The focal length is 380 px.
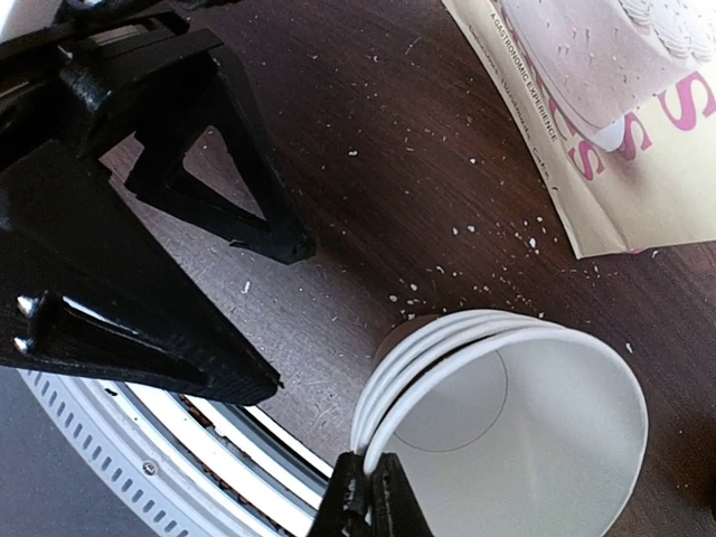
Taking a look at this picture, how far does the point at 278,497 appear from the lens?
21.0 centimetres

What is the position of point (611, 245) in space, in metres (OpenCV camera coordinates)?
(0.126, -0.010, 0.165)

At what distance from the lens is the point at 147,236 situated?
2.47 inches

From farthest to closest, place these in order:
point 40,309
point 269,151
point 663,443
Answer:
point 663,443, point 269,151, point 40,309

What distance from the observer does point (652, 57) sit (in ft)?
0.27

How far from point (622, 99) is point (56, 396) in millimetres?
384

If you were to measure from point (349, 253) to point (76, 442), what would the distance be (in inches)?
10.13

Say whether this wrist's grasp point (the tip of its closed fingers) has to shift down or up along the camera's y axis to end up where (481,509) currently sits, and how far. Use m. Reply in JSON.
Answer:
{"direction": "down", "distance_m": 0.037}

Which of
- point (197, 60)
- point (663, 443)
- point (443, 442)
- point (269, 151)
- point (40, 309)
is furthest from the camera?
point (663, 443)

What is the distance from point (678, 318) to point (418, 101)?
24.2 centimetres

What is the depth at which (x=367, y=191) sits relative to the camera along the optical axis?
0.22 m

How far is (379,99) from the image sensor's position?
0.22 m

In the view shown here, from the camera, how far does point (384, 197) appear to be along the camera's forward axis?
218 mm

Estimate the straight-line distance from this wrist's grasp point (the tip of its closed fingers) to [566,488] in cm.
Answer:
7.3

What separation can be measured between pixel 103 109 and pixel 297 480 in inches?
8.92

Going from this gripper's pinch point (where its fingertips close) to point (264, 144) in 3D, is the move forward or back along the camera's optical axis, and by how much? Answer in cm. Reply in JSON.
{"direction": "forward", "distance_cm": 2.7}

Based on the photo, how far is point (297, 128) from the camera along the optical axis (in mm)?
222

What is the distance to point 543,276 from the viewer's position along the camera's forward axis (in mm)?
214

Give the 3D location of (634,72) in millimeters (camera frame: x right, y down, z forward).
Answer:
(91, -65, 93)

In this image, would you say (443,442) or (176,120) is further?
(443,442)

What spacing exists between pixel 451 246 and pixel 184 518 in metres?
0.26

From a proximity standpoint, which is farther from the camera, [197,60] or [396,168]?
[396,168]

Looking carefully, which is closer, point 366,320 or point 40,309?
point 40,309

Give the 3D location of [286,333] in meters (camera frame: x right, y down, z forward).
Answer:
(-0.044, 0.040, 0.216)

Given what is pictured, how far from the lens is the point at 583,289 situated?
0.697 feet

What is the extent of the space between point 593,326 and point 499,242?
86 mm

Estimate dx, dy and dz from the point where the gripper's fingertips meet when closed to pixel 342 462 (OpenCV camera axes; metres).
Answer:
(-0.007, -0.007, -0.008)
